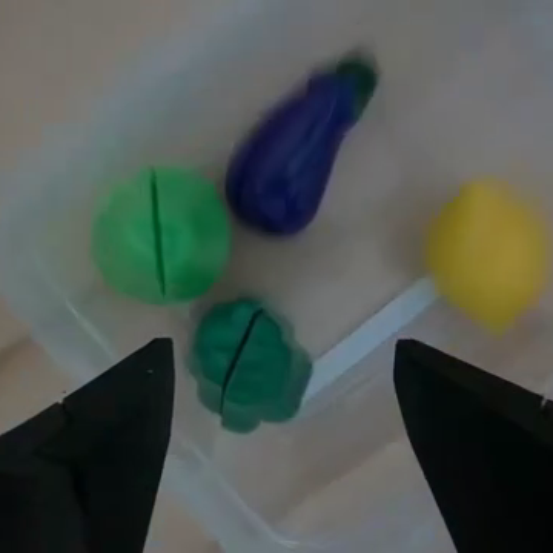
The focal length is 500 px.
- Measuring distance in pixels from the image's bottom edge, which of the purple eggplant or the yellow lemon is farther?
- the purple eggplant
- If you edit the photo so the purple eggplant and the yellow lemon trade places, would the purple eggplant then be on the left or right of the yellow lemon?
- right
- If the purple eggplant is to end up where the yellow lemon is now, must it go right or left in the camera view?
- right
